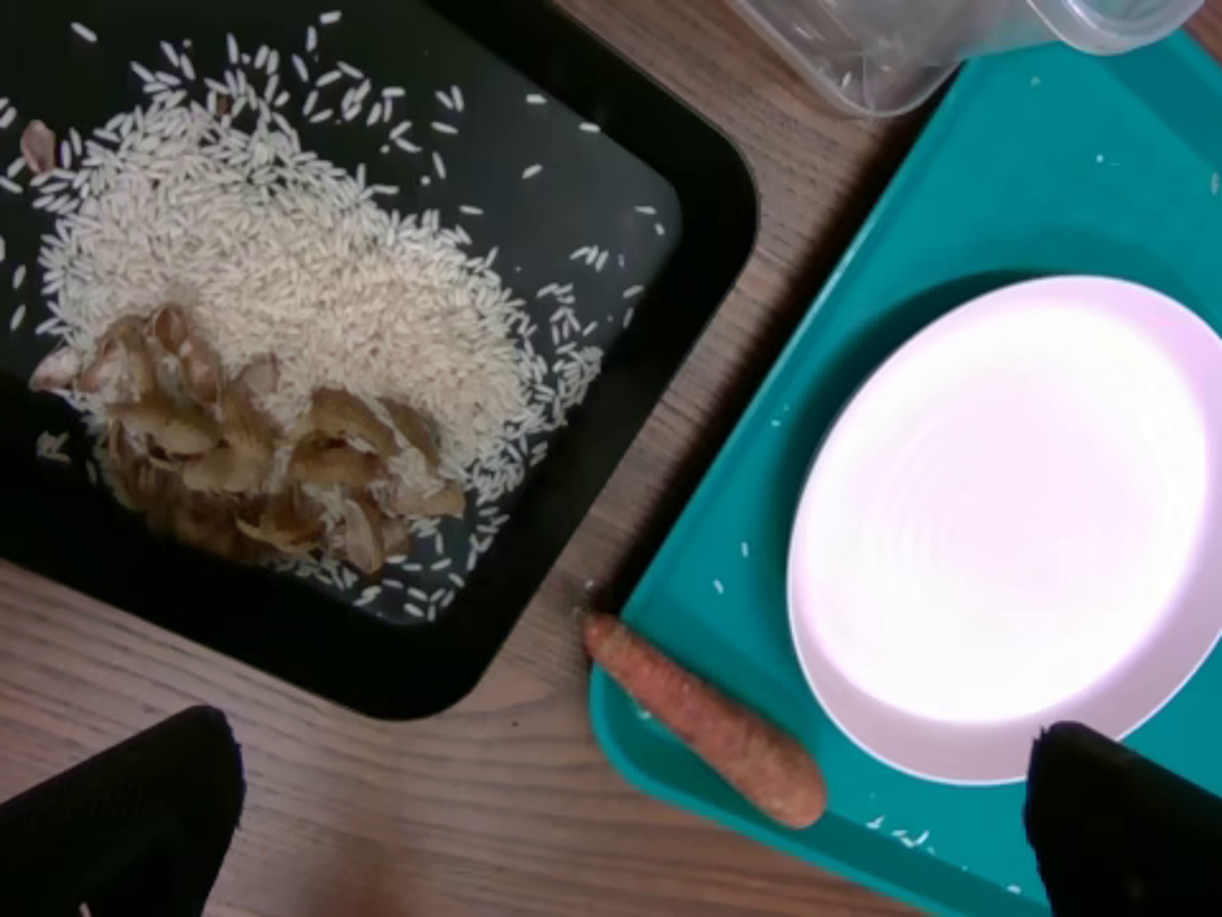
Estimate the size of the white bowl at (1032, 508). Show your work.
Real span ≈ 18.9 cm
Edges: (871, 753), (1182, 309)
Apparent span = √((1182 − 871)² + (753 − 309)²) = 542 px
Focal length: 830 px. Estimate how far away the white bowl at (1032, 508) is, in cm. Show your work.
Depth = focal length × real span / apparent span = 830 × 18.9 / 542 = 28.9 cm
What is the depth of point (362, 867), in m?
0.292
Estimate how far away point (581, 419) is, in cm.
26.2
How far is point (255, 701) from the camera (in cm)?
26.9
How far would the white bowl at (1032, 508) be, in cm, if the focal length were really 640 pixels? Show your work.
Depth = focal length × real span / apparent span = 640 × 18.9 / 542 = 22.3 cm
